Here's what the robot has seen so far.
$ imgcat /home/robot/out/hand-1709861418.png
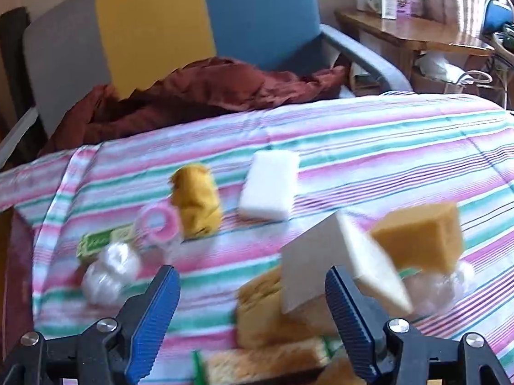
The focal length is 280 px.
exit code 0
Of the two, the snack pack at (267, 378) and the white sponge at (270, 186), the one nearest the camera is the snack pack.
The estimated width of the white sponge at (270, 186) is 62 mm.
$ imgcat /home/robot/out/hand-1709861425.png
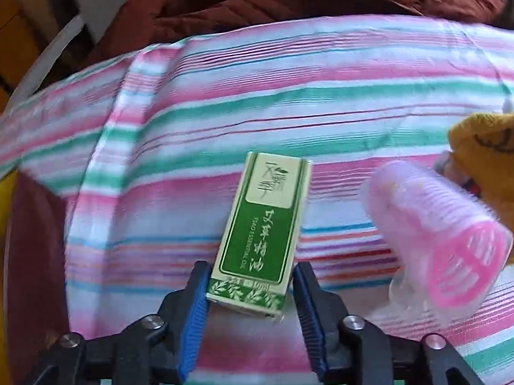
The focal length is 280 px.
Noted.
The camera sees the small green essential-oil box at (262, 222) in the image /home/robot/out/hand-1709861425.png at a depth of 111 mm.
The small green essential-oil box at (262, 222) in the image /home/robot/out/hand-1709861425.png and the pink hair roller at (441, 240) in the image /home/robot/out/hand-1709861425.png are 67 mm apart.
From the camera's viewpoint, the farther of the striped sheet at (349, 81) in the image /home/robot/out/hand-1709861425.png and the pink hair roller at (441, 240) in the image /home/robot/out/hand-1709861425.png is the striped sheet.
